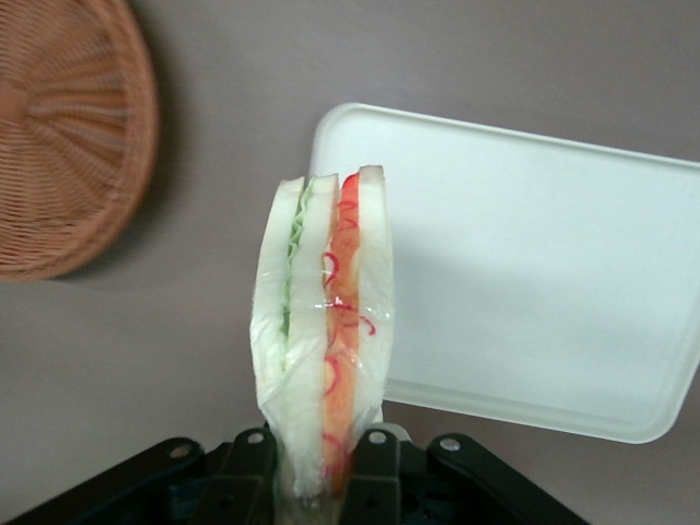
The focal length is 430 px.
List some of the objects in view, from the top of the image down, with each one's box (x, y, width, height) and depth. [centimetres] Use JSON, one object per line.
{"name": "brown wicker basket", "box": [0, 0, 158, 281], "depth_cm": 36.4}
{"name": "white plastic tray", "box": [311, 104, 389, 339], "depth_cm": 38.7}

